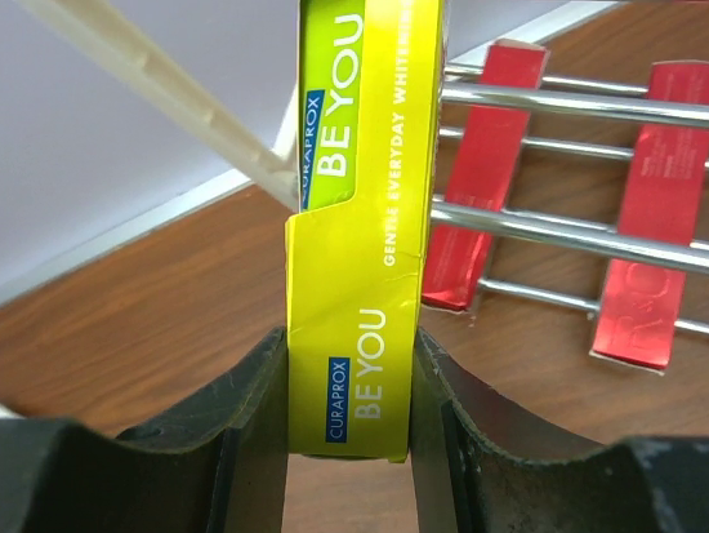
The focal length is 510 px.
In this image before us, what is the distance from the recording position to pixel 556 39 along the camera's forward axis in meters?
0.427

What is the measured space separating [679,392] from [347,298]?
0.320 m

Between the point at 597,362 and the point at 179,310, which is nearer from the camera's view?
the point at 597,362

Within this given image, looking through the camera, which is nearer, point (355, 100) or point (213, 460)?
point (213, 460)

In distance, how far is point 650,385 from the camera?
0.347m

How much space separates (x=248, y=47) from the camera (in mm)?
388

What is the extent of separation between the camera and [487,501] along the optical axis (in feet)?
0.197

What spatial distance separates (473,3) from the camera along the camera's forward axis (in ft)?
1.390

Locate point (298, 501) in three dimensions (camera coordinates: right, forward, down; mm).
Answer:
(-46, 410, 193)

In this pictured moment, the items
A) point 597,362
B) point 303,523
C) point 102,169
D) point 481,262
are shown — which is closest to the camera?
point 481,262

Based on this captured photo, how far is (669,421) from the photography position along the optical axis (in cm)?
33.8

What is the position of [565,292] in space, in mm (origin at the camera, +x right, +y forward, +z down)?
(157, 377, 19)

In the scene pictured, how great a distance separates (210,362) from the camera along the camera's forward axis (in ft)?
1.529

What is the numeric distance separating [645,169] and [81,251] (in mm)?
539

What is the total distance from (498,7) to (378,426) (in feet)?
1.362

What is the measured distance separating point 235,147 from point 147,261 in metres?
0.340

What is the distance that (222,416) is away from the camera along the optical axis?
0.269ft

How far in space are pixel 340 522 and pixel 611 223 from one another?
310mm

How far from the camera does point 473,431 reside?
0.238 feet

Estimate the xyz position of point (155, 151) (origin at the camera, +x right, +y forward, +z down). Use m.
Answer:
(-0.183, 0.465, -0.105)

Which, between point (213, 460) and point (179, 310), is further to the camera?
point (179, 310)

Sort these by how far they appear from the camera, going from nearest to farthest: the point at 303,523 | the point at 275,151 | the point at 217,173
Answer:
the point at 275,151, the point at 303,523, the point at 217,173

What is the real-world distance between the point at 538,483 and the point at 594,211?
1.243 ft
